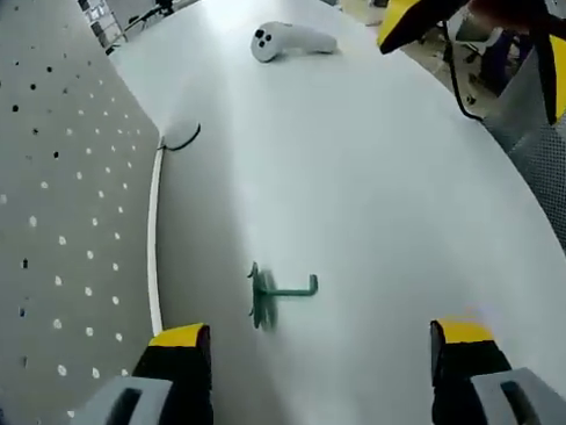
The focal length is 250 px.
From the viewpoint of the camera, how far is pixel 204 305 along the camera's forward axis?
0.17 m

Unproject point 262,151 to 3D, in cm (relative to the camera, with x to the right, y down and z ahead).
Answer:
(-2.0, -5.8, 23.1)

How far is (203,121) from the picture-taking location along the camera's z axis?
0.931 ft

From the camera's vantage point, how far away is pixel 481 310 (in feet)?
0.39

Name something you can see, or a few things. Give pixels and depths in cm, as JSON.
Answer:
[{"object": "white controller", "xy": [290, 41], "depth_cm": 29.1}, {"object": "desk", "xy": [408, 195], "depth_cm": 17.3}]

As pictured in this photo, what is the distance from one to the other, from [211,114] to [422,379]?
0.34 meters

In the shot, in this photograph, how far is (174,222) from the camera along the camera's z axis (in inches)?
8.66

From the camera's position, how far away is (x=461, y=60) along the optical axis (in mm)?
1073

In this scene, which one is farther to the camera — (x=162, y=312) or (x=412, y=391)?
(x=162, y=312)

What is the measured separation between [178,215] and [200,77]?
0.27 m

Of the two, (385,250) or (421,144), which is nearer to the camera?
(385,250)

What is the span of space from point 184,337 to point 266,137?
198mm

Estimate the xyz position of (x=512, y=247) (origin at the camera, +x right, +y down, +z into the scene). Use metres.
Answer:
(0.176, 0.029, 0.127)

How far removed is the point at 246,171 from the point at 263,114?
7.9cm

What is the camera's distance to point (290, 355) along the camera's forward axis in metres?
0.14

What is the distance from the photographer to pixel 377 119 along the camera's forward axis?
21.7 centimetres

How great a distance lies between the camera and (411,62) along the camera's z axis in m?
0.26

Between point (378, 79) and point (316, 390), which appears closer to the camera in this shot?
point (316, 390)
